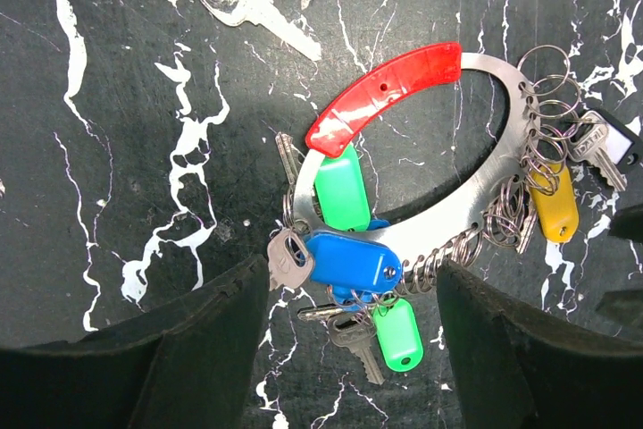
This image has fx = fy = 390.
### To make the yellow key at (555,206) bump the green key at (399,340) by a sideways shove, should the shove go rightward or leftward, as the camera sees it?
leftward

### As a shutter curtain closes across the frame starting from the left, which is hidden last, the yellow key at (555,206) or the blue key at (357,265)?
the yellow key

